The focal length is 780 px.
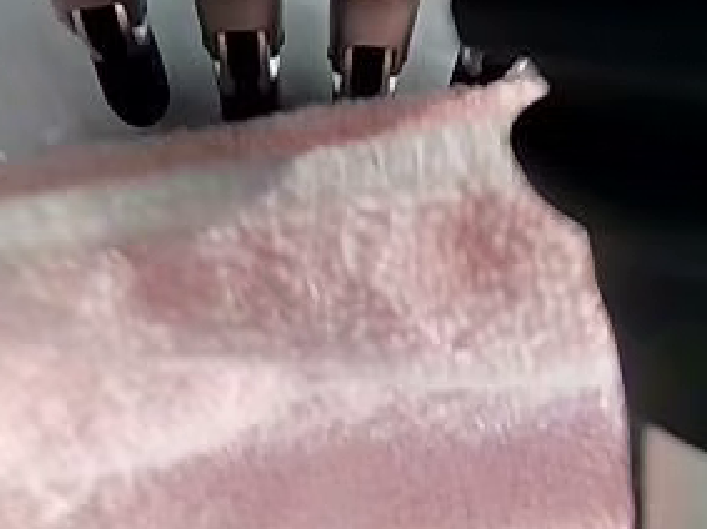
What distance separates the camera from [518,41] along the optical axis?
66 millimetres

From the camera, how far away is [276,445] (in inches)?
6.19

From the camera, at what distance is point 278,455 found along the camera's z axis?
0.519 feet

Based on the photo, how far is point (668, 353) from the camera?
0.234 ft

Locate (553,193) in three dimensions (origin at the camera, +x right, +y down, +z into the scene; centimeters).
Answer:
(1.8, -0.6, 7.0)

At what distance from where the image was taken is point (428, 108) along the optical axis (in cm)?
12.1

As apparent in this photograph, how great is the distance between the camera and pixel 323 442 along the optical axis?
15.7 centimetres

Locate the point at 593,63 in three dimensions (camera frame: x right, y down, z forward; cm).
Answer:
(1.8, -1.5, 6.1)

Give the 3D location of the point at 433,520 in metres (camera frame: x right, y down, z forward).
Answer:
(0.017, 0.054, 0.164)

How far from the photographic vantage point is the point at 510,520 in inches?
6.42

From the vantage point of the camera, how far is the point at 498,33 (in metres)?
0.068

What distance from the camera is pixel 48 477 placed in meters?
0.155
